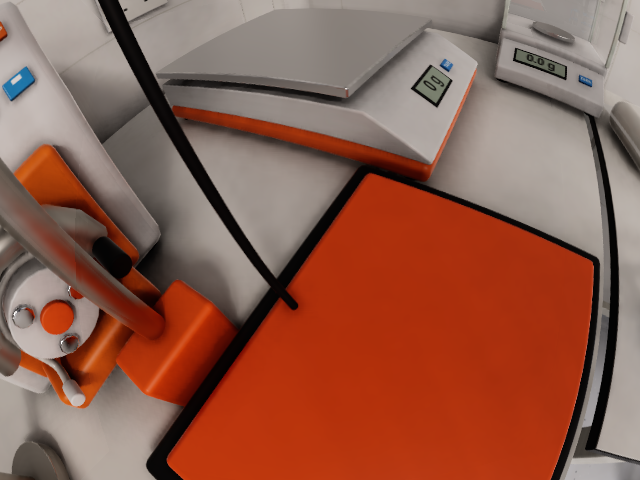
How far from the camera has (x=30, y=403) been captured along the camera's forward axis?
19.3 centimetres

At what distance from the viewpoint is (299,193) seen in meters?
0.31

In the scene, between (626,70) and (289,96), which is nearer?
(289,96)

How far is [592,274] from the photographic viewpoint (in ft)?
0.59

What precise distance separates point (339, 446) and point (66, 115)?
0.28m

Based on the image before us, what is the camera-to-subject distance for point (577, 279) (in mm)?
181

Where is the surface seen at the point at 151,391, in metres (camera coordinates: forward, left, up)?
(0.152, 0.101, -0.091)

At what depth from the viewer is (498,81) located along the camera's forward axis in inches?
16.74

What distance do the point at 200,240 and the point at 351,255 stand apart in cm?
15.6

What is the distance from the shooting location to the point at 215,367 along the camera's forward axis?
0.650 feet

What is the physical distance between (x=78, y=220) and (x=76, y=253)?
0.06 meters

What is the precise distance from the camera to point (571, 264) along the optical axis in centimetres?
18.9

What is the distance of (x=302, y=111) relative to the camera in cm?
30.2

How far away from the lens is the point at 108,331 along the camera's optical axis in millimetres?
176

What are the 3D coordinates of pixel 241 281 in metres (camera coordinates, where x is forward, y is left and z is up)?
(0.258, 0.067, -0.035)

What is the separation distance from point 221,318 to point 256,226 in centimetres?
11.6

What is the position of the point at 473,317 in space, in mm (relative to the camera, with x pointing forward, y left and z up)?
(181, -99, -50)

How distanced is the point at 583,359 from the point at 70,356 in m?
0.36

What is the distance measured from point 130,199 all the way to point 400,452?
27.5 cm

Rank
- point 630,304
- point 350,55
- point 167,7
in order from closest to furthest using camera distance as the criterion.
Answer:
1. point 630,304
2. point 350,55
3. point 167,7

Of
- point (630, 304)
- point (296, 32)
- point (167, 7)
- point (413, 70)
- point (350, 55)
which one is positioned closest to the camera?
point (630, 304)

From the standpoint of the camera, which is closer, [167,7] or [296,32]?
[296,32]

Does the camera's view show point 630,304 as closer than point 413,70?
Yes
